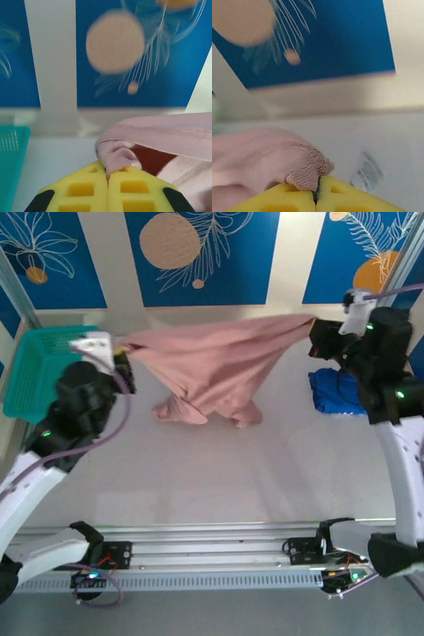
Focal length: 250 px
Q: pixel x=372, y=32 vs pixel x=308, y=106, which is further away
A: Pixel x=308, y=106.
Q: I need to know if pixel x=246, y=15 is closer than 40 centimeters to the camera.
A: No.
Q: Depth to pixel x=354, y=77, please.
A: 60.8 centimeters.
Q: which is deeper pixel x=232, y=99 or pixel x=215, y=121
A: Pixel x=215, y=121.
